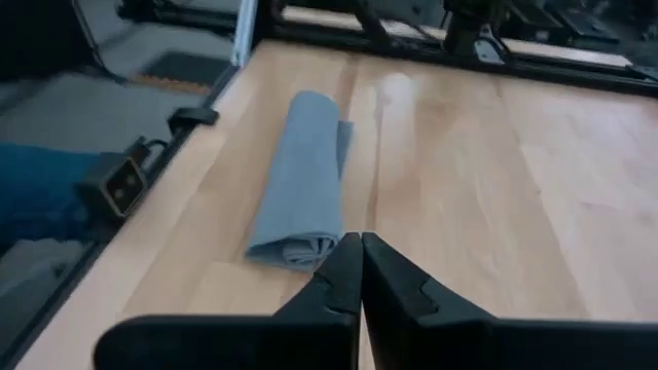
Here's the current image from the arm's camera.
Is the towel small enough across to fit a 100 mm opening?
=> Yes.
